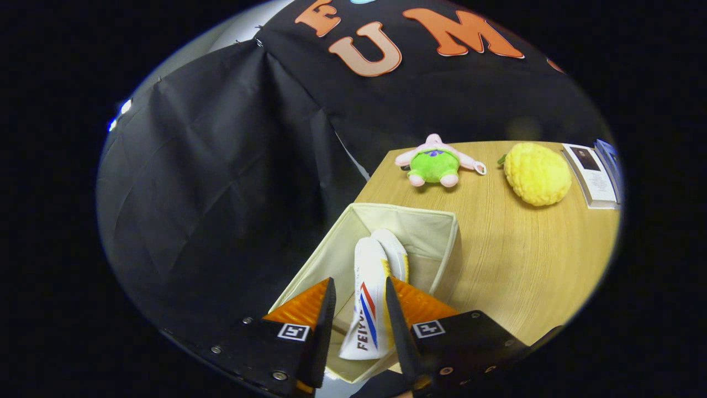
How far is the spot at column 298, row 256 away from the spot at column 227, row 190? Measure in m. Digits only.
0.536

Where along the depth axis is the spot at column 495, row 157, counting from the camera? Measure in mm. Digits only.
425

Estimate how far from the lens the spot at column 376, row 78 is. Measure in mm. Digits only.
594

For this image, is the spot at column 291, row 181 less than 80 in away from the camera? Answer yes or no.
yes

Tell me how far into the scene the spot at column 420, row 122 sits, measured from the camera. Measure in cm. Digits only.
68.0

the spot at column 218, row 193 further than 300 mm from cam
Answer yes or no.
yes

